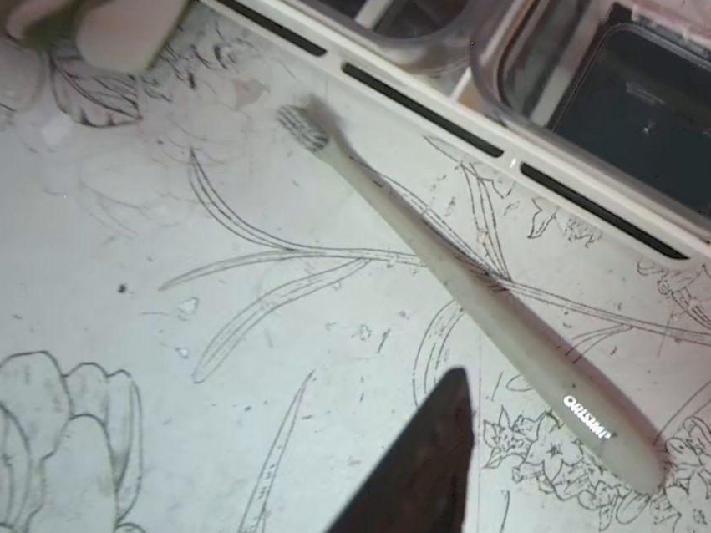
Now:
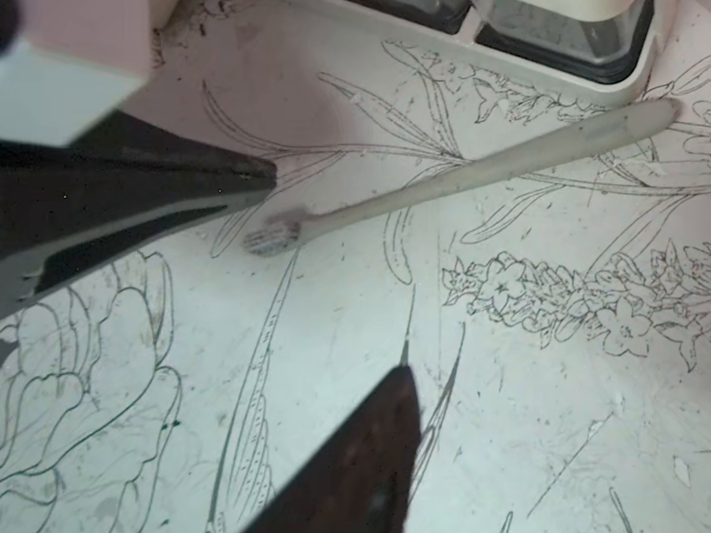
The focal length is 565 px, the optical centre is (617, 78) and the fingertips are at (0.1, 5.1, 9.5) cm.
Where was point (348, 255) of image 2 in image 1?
[368, 394]
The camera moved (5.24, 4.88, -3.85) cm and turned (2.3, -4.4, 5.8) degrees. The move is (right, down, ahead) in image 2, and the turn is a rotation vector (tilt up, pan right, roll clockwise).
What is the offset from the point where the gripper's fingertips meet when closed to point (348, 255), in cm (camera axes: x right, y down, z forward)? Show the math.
Match in image 1: (368, 394)
Lens distortion: small
Corrected for the turn = (368, 394) rotated by (-2.3, 4.4, -5.8) degrees = (447, 436)
Disparity in y = 436 - 255 = 181 px
Pixels from centre = 436 - 78 = 358 px
Depth = (focal length · move down - pixels from centre · move ahead) / disparity = (565 · 4.88 - 358 · (-3.85)) / 181 = (2757.2 - (-1378.3)) / 181 = 4135.5 / 181 = 22.8 cm
Right of the camera ≈ -10.9 cm
Down from the camera ≈ 6.7 cm
From the fingertips = (right, down, depth) - fingertips = (-10.9, 6.7, 22.8) - (0.1, 5.1, 9.5) = (-11.0, 1.6, 13.3) cm
Between the fingers? no
